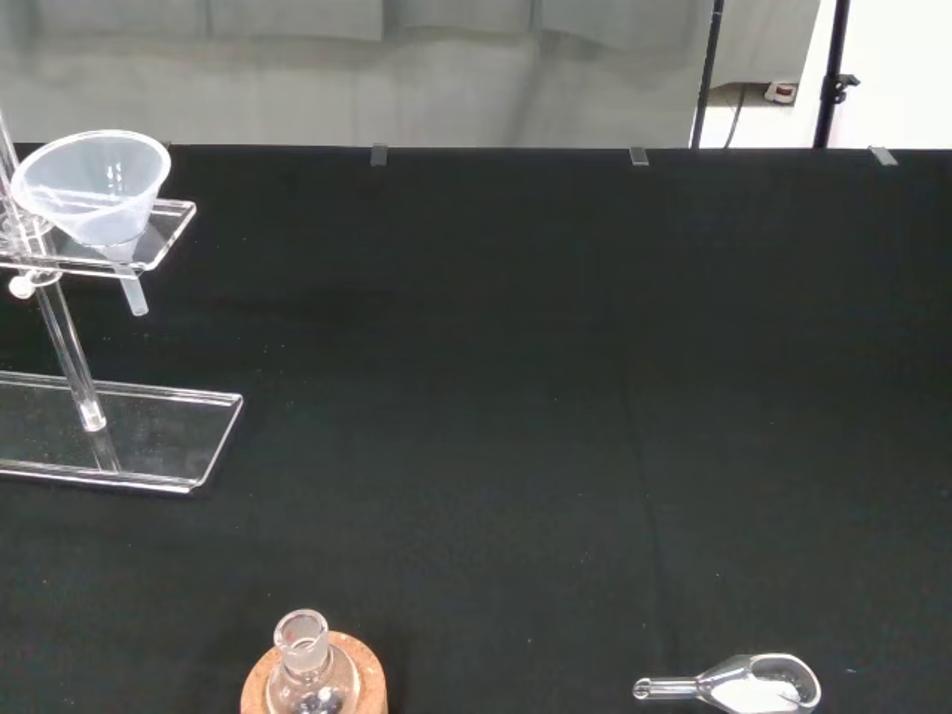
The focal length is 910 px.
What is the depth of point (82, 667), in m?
0.55
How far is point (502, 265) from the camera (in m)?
0.88
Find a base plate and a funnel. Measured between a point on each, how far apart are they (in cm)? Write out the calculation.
Base plate: pixel (164, 438), depth ≈ 69.0 cm
Funnel: pixel (91, 182), depth ≈ 57.4 cm
Difference across the image ≈ 17.1 cm
Depth difference = 69.0 - 57.4 = 11.6 cm
Straight-line distance = sqrt(difference across the image^2 + depth difference^2) = sqrt(17.1^2 + 11.6^2) = 20.7 cm
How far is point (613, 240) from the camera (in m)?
0.91
